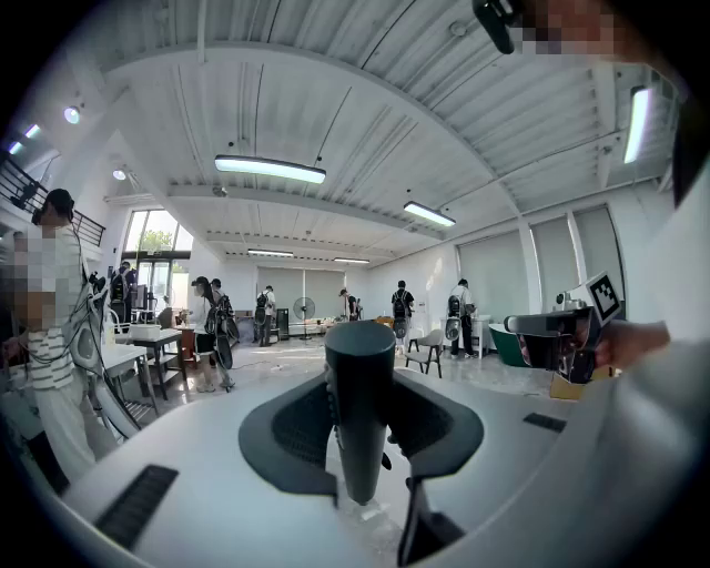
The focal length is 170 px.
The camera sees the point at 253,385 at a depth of 2.1 meters.
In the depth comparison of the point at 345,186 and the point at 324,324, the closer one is the point at 345,186.
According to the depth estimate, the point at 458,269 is 3.9 meters from the camera.
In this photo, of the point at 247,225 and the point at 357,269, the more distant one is the point at 357,269.
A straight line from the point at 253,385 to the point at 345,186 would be 3.4 meters long.
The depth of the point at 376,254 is 5.3 meters.
